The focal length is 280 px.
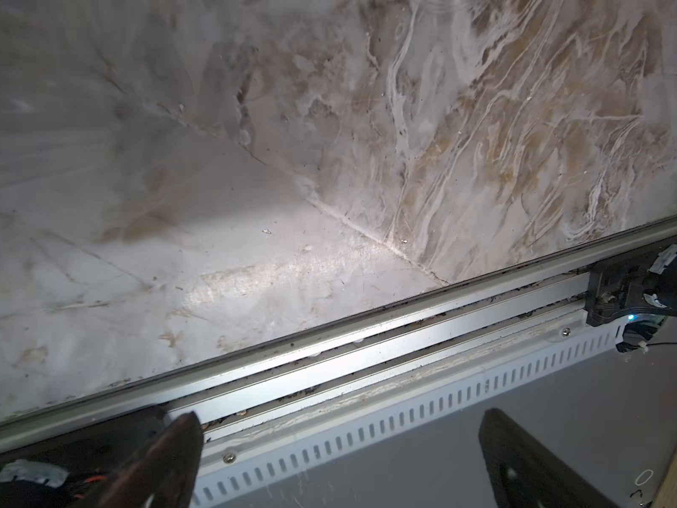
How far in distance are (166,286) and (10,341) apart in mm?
92

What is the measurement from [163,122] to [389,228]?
15.3 cm

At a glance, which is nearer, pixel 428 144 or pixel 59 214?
pixel 59 214

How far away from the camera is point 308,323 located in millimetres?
221

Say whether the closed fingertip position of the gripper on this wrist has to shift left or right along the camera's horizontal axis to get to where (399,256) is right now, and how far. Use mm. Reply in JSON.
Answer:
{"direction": "right", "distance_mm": 47}

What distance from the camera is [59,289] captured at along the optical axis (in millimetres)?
171

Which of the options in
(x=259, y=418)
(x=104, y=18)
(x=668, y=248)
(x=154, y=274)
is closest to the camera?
(x=104, y=18)

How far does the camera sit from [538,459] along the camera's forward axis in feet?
0.221

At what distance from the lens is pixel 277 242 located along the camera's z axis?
0.196 m

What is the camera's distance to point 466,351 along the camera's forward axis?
0.274 meters

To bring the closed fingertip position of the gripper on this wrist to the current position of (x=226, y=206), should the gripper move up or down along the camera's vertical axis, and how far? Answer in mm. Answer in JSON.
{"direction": "up", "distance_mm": 81}

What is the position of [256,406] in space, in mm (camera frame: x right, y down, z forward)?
(-68, 117, 233)

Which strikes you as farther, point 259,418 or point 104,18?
point 259,418

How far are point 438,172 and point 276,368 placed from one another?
18.9 cm

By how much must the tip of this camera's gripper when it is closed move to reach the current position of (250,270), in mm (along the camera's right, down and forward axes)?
(-62, -42, 103)

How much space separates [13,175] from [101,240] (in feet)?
0.151

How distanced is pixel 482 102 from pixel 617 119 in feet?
0.445

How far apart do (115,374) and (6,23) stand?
185 mm

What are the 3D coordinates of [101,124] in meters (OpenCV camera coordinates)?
(-0.124, -0.064, 0.153)

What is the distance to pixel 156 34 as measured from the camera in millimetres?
149

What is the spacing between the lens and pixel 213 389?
8.60 inches

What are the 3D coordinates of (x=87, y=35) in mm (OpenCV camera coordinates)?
(-121, -98, 142)

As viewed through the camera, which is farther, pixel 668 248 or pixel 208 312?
pixel 668 248

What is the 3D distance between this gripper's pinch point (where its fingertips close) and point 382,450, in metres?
0.236

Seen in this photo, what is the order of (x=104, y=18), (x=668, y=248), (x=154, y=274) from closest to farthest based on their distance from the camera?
1. (x=104, y=18)
2. (x=154, y=274)
3. (x=668, y=248)

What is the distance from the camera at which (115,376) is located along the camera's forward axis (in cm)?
19.5

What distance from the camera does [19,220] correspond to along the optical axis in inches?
6.17
